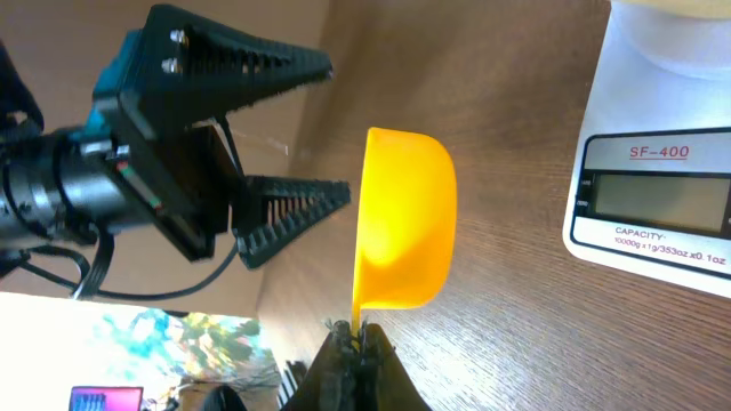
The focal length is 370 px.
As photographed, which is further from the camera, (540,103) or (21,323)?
(21,323)

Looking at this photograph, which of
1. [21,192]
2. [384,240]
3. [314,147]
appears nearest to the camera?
[384,240]

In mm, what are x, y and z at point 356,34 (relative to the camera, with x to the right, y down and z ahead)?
(-9, -291, 632)

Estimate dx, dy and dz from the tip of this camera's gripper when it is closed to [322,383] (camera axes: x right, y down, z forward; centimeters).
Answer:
(-0.7, -0.5, -3.2)

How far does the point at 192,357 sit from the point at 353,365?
2723mm

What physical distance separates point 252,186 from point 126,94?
0.125m

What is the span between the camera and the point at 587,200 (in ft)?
0.613

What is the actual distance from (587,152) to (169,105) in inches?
7.63

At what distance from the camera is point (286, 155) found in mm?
845

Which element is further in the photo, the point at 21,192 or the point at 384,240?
the point at 21,192

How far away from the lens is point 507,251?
248 mm

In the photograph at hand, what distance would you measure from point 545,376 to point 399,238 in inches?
6.40

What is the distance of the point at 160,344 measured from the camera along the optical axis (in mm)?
2303

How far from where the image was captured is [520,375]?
0.722 ft

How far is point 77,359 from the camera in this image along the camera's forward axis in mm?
2139

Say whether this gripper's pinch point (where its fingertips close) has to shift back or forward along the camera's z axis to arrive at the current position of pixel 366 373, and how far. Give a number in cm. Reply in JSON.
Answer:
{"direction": "back", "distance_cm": 2.4}

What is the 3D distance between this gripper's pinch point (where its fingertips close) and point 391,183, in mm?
44

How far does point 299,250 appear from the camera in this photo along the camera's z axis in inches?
26.05

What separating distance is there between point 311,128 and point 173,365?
2259mm

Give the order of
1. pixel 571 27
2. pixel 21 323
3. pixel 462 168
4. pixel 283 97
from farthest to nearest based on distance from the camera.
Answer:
1. pixel 21 323
2. pixel 283 97
3. pixel 462 168
4. pixel 571 27

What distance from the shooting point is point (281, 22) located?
2.694 feet

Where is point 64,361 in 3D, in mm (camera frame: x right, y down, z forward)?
(-1716, 902, 2117)

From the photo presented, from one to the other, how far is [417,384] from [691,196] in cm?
23.2

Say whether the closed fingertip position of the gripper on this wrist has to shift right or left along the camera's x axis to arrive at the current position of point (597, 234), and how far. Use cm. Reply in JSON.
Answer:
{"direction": "right", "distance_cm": 11.5}

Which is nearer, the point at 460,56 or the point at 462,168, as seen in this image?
the point at 462,168

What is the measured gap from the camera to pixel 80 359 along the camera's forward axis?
2.147 meters

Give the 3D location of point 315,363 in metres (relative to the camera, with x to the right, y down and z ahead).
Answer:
(-0.009, 0.030, 0.071)
